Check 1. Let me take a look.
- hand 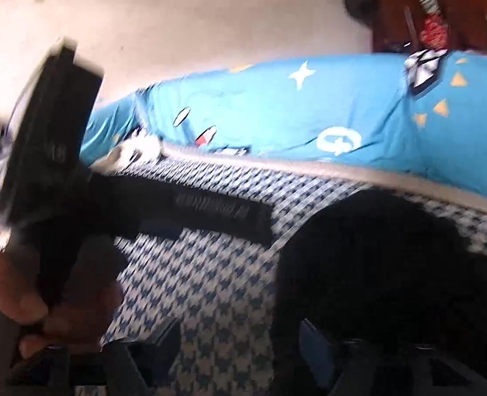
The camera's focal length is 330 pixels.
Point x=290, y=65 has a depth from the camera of 0.5 m.
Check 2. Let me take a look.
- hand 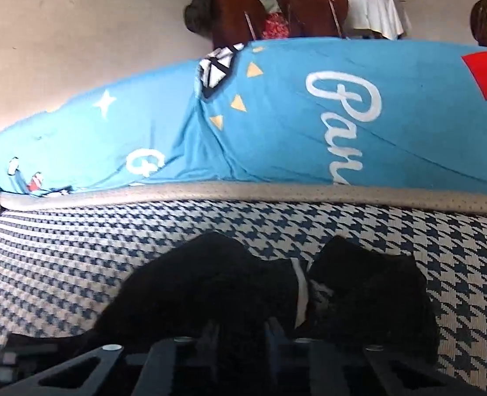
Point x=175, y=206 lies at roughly 0.4 m from the camera.
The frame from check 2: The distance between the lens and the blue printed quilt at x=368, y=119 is 0.3 m.
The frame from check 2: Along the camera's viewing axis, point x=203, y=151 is 0.4 m out.
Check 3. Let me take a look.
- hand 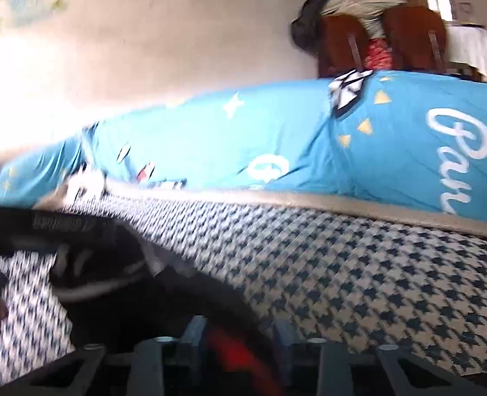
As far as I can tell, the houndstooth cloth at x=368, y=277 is 0.3 m from the camera.
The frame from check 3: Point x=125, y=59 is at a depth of 1.2 m.
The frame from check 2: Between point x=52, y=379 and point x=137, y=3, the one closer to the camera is point x=52, y=379.
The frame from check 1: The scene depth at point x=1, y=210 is 0.1 m.
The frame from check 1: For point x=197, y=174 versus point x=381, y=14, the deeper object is point x=381, y=14.
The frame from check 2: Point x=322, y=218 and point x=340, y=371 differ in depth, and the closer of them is point x=340, y=371.
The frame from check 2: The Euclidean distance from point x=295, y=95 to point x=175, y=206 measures 0.2 m.
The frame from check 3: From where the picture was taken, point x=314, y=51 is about 1.7 m away.
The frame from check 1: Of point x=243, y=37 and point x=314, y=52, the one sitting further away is point x=314, y=52.
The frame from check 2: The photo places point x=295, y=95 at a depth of 0.4 m.
